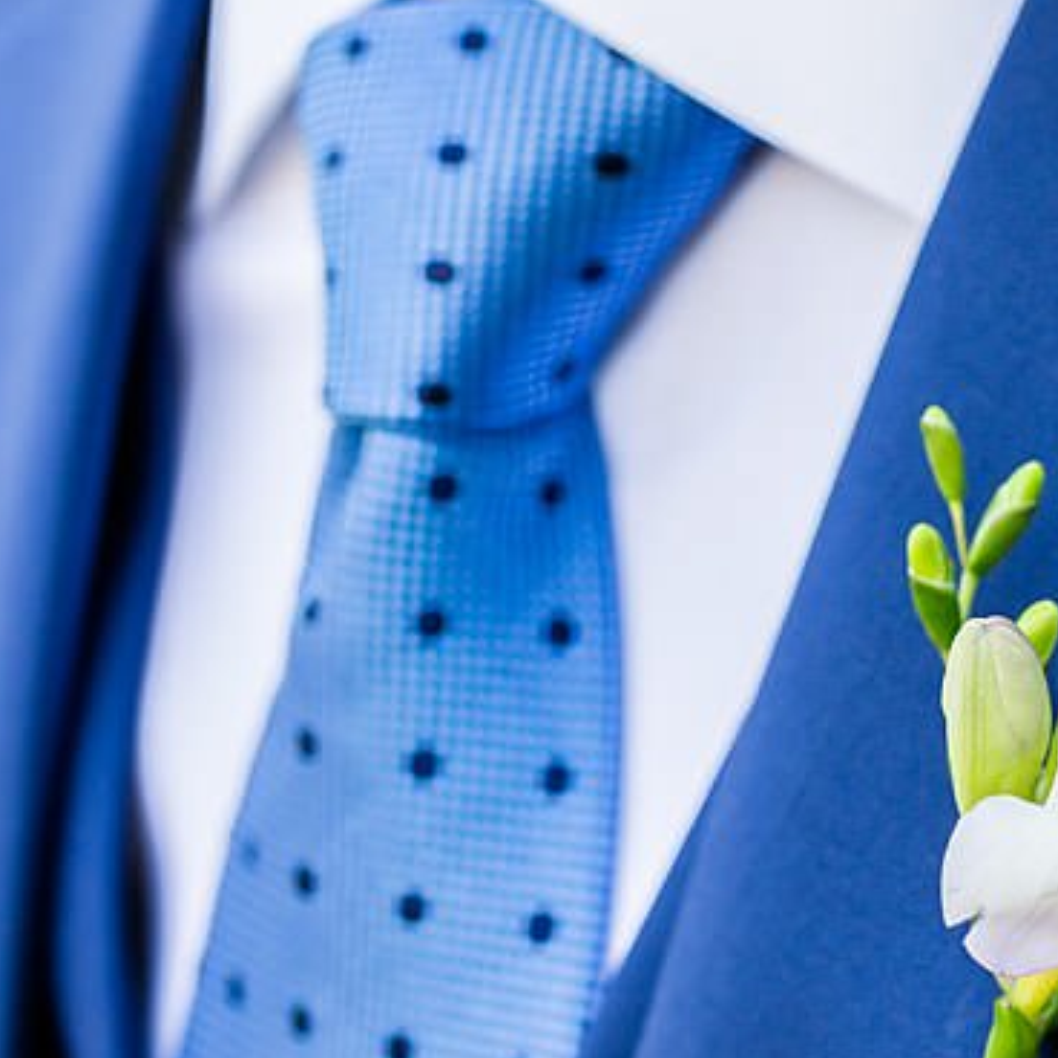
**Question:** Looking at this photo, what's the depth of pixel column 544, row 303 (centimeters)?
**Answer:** 54.2 centimeters or so.

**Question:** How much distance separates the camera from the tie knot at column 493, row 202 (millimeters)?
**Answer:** 539 millimeters from the camera.

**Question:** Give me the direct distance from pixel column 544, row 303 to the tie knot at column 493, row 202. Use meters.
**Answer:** It's about 0.014 meters.

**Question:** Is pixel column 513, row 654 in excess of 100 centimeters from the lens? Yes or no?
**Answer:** no

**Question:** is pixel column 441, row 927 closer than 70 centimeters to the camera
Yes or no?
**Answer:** yes

